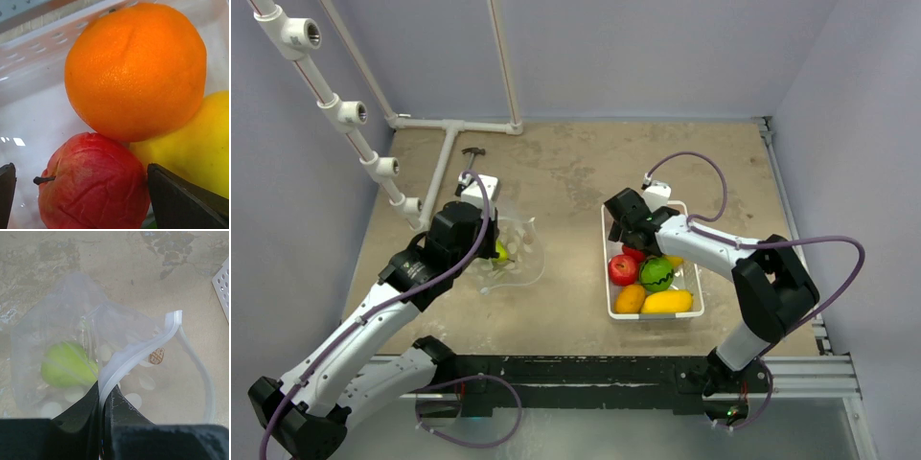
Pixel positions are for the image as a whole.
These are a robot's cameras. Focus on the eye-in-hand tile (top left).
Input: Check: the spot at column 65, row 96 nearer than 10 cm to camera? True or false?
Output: false
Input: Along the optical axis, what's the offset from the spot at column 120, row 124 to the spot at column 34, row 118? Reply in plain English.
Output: Looks like 5.6 cm.
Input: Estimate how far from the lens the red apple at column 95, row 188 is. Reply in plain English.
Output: It's about 13.2 cm away.
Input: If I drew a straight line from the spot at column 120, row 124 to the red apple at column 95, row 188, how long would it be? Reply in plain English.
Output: Close to 3.6 cm.
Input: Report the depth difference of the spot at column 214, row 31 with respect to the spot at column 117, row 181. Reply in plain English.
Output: It's 5.3 cm deeper.
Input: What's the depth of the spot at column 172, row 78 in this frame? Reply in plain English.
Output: Approximately 12.2 cm.
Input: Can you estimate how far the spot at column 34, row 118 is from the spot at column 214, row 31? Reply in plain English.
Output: About 13.9 cm, straight-line.
